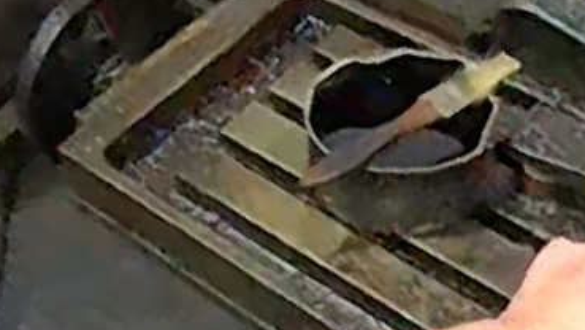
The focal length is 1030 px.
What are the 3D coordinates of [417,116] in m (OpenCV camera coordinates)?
(0.071, -0.028, 0.595)

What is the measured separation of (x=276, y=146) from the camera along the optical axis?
68.1 cm

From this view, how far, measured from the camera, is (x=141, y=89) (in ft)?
2.290

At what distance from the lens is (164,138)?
0.703m

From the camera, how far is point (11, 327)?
1565 millimetres

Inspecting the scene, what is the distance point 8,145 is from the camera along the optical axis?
1876 millimetres

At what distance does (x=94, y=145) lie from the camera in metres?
0.682

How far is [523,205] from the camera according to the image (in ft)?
2.078

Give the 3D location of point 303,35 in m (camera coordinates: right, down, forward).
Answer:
(0.008, -0.096, 0.768)

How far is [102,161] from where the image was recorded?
68.1cm

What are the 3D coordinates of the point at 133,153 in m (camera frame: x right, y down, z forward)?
(-0.107, -0.008, 0.692)

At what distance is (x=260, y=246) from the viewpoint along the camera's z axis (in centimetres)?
63.8
